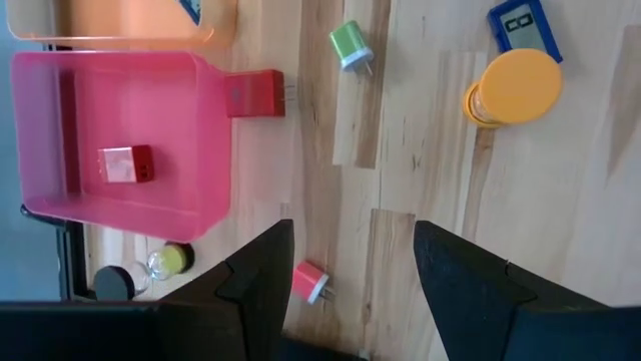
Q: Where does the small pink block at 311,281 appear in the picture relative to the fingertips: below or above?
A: Below.
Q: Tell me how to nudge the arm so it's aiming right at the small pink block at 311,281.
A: Left: 22 millimetres, down: 153 millimetres.
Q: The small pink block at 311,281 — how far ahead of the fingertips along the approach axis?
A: Approximately 182 millimetres.
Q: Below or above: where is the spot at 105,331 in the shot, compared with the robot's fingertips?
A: Below.
